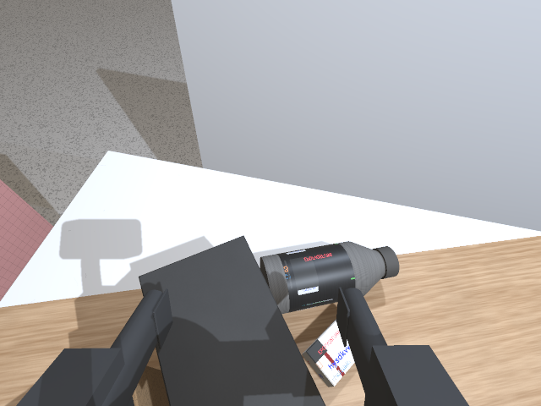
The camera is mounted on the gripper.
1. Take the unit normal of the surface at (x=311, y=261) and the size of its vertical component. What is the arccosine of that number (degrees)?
11
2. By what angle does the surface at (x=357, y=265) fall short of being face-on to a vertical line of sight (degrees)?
13
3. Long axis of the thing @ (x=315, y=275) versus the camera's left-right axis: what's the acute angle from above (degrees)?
13
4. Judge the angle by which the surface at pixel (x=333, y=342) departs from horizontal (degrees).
0
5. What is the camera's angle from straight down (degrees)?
34
